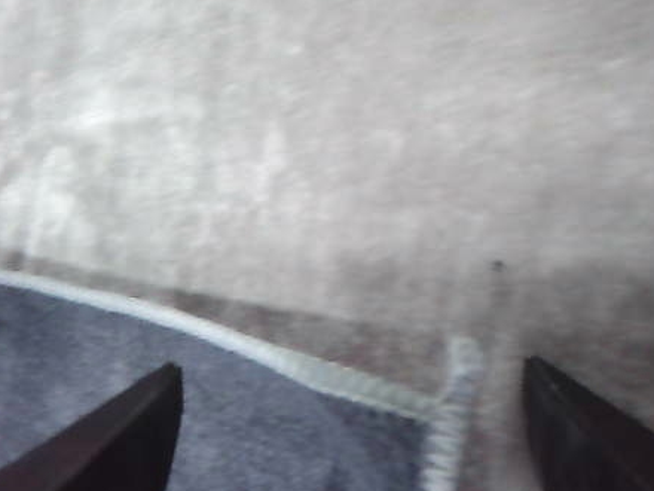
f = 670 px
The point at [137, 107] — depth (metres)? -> Somewhere near 0.231 metres.
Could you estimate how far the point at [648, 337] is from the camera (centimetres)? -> Depth: 11.4 centimetres.
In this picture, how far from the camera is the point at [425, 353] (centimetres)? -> Maybe 14.3 centimetres.
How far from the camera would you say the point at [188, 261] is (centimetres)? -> 20.1 centimetres or so.
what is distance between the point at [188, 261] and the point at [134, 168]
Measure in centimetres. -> Looks like 4.6 centimetres.
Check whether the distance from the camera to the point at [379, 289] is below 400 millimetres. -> yes
